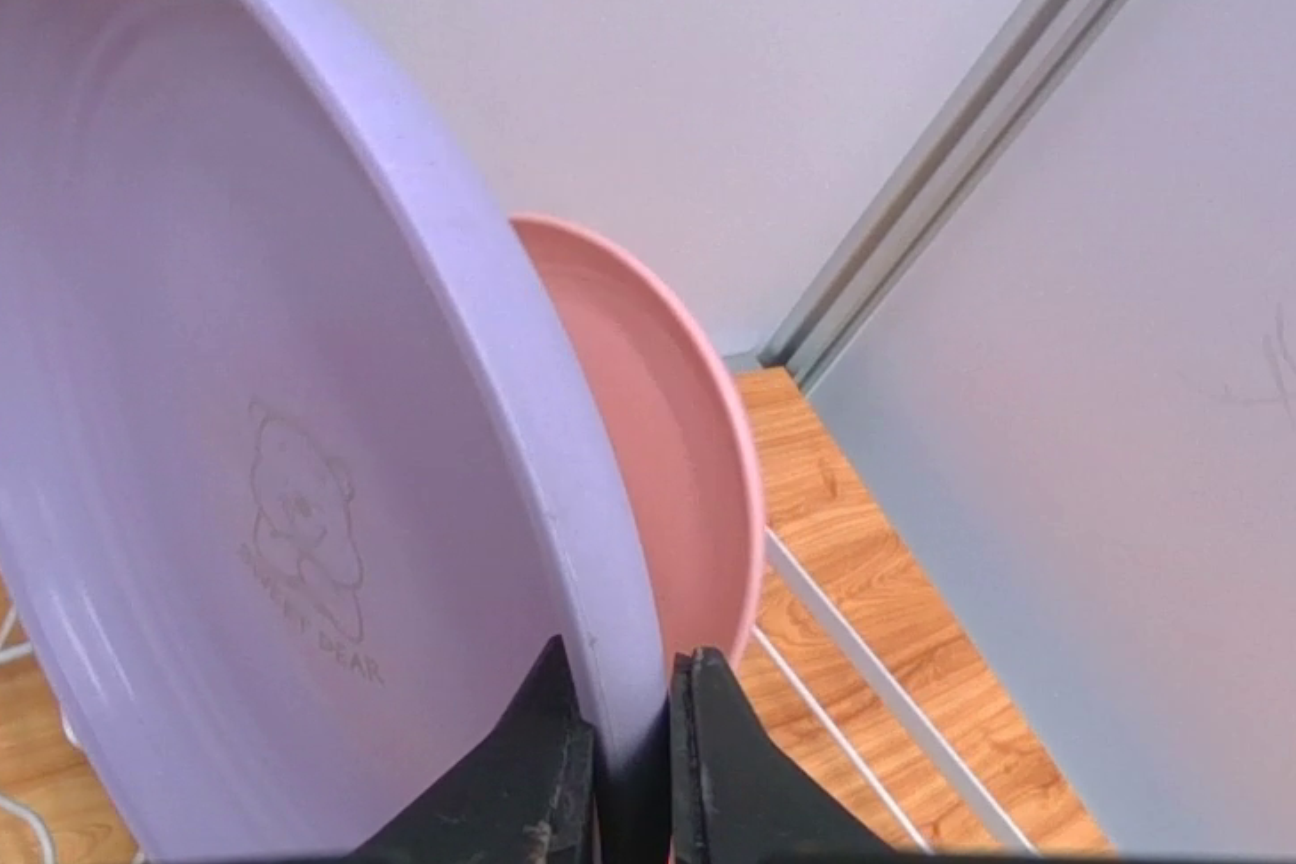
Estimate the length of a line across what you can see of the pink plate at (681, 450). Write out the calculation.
True size: about 13.3 cm
Opposite edges: (600, 236), (746, 642)
Size in pixels = sqrt((746 - 600)^2 + (642 - 236)^2) = 431 px
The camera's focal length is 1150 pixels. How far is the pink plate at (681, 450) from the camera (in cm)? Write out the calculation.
Distance from the camera = focal length * true size / size in pixels = 1150 * 13.3 / 431 = 35.5 cm
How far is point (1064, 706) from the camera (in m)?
0.63
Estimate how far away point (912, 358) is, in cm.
67.0
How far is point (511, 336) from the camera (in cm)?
10.4
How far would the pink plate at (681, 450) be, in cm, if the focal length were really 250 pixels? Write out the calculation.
Distance from the camera = focal length * true size / size in pixels = 250 * 13.3 / 431 = 7.7 cm
